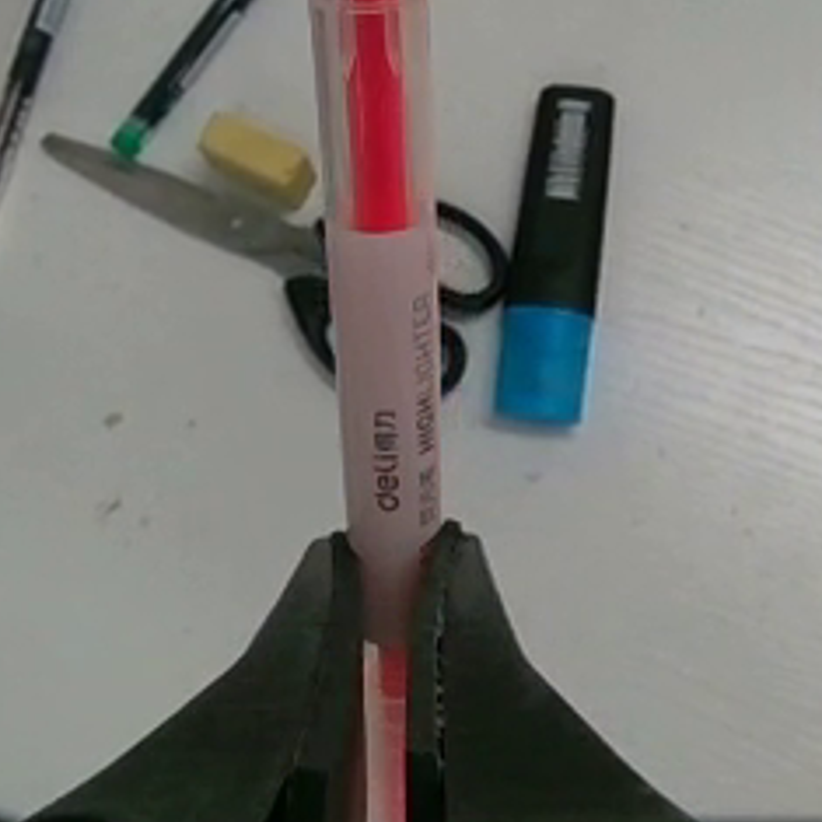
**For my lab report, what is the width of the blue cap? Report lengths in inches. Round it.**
1

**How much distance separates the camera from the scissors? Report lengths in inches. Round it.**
17

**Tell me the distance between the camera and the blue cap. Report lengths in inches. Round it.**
16

